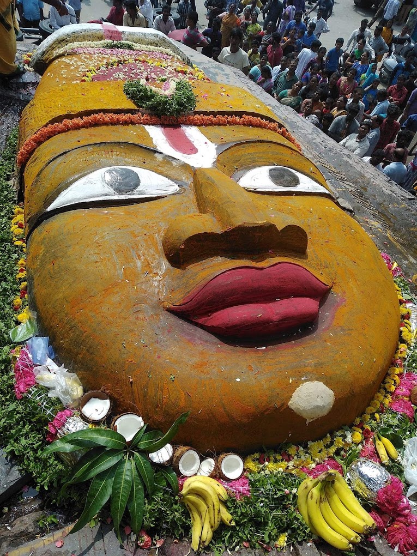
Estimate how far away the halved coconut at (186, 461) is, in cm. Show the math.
Opposite edges: (186, 447), (186, 477)
True size ≈ 18.4 cm
Size in the image = 477 − 447 = 30 px
Focal length ≈ 440 px
Depth = focal length × true size / size in the image = 440 × 18.4 / 30 = 269.9 cm
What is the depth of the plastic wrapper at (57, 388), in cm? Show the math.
Opposite edges: (34, 367), (81, 398)
True size ≈ 35.9 cm
Size in the image = √((81 − 34)² + (398 − 367)²) = 56 px
Depth = focal length × true size / size in the image = 440 × 35.9 / 56 = 282.1 cm
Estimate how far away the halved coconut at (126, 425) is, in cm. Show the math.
Opposite edges: (141, 416), (122, 436)
True size ≈ 16.2 cm
Size in the image = √((141 − 122)² + (436 − 416)²) = 28 px
Depth = focal length × true size / size in the image = 440 × 16.2 / 28 = 254.6 cm
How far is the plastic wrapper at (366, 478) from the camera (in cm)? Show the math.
Opposite edges: (351, 464), (384, 486)
True size ≈ 25.6 cm
Size in the image = √((384 − 351)² + (486 − 464)²) = 40 px
Depth = focal length × true size / size in the image = 440 × 25.6 / 40 = 281.6 cm
